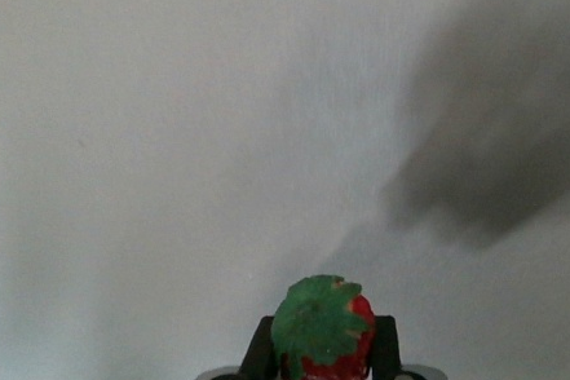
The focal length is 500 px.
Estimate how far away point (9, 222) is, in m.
0.270
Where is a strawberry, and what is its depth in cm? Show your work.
Position in the image: (325, 319)
Endpoints: (271, 326), (371, 342)
Span in pixels = √((371 - 271)² + (342 - 326)²) = 101 px
Actual span ≈ 2.9 cm
Depth = focal length × actual span / span in pixels = 500 × 2.9 / 101 = 14.4 cm
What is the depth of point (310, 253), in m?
0.208
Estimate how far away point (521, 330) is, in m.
0.189
